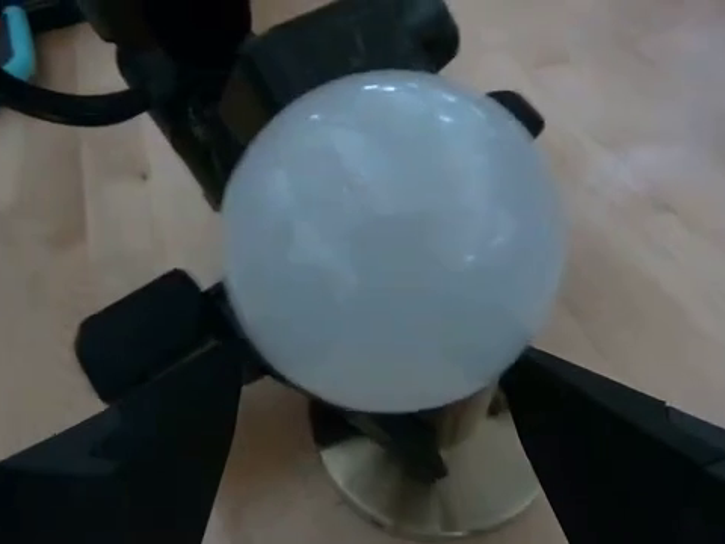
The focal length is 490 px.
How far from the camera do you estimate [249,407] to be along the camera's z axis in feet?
0.691

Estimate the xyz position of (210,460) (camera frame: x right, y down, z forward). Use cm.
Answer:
(-2.7, 3.3, 8.5)

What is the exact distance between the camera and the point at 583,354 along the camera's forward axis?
22.1 centimetres

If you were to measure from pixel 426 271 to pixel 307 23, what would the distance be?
0.077m

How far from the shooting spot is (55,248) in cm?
26.9

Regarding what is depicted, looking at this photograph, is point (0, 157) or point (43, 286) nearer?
point (43, 286)

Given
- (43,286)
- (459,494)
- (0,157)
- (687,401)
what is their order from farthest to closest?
1. (0,157)
2. (43,286)
3. (687,401)
4. (459,494)

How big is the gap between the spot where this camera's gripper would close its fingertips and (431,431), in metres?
0.067

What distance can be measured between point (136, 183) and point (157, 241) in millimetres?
54

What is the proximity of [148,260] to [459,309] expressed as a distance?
0.221 metres

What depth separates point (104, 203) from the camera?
289 millimetres

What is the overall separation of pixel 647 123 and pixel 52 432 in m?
0.364

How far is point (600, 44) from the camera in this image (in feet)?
1.194

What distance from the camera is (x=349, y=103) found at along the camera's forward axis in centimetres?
8.4

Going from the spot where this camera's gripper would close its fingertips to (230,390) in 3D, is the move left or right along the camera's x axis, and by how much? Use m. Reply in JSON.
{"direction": "left", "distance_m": 0.029}

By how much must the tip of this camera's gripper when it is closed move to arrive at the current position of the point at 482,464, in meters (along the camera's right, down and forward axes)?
(0.042, 0.053, 0.078)

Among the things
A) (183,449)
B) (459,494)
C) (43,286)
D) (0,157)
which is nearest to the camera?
(183,449)

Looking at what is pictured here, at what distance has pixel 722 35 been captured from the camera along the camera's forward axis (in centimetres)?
36.2

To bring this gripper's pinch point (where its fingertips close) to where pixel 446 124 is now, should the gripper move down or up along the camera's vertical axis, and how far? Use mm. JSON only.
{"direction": "up", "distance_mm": 44}

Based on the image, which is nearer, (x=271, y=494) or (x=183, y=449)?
(x=183, y=449)

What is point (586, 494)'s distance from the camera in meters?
0.081

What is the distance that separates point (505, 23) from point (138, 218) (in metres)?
0.309

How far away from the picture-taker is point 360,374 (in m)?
0.087

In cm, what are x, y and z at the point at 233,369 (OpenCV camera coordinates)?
(-2.6, 1.9, 9.5)

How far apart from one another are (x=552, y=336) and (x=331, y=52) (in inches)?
6.40

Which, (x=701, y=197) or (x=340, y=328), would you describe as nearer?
(x=340, y=328)

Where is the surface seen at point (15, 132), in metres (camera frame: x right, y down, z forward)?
(-0.250, -0.101, 0.336)
